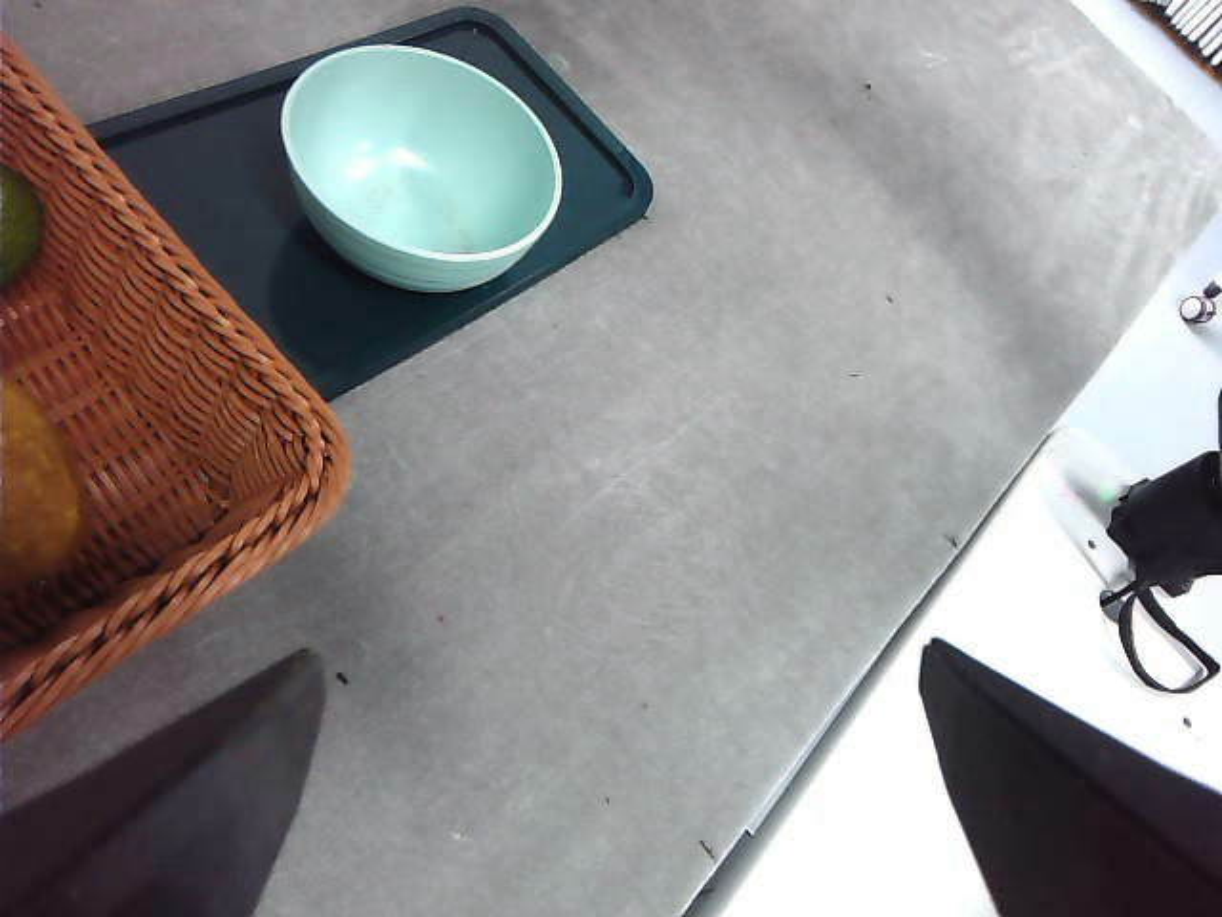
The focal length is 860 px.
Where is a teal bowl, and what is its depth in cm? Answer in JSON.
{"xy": [422, 161], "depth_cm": 43.5}
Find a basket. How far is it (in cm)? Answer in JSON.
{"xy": [155, 440], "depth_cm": 33.5}
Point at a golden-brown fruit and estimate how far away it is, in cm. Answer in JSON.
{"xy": [29, 505], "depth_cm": 26.8}
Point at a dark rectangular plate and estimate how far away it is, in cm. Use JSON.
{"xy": [575, 191], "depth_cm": 48.2}
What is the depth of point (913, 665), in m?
0.427
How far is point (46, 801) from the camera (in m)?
0.083
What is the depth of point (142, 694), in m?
0.300
